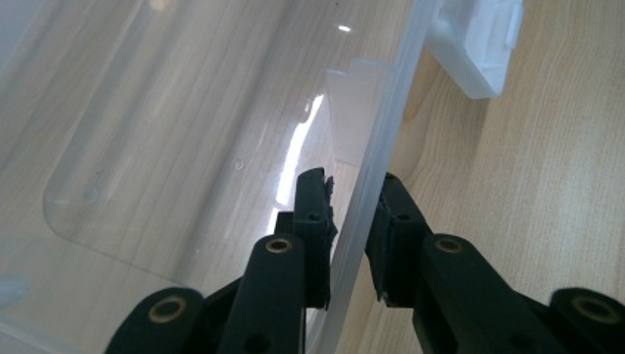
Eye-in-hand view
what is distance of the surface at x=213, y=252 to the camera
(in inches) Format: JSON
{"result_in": 6.9}
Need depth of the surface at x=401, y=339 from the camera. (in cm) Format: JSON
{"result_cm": 15.9}
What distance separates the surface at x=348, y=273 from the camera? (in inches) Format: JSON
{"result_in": 3.2}
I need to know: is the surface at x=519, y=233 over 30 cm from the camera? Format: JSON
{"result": false}
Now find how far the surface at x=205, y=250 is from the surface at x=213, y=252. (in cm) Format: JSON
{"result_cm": 0.5}
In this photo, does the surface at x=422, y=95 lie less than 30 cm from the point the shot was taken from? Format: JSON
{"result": true}
